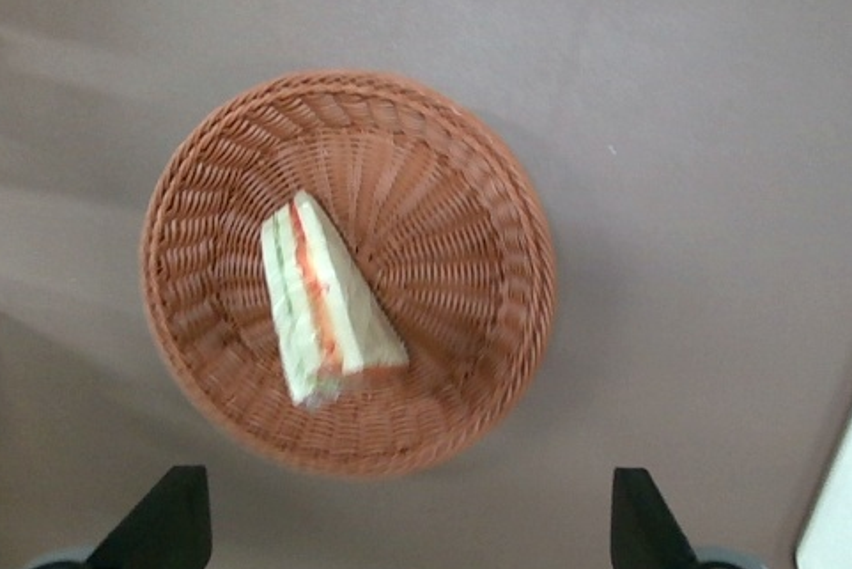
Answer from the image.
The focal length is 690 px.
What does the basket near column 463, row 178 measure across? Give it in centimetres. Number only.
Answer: 29.1
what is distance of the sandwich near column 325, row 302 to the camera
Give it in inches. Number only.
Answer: 17.2
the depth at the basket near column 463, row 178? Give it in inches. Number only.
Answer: 19.7
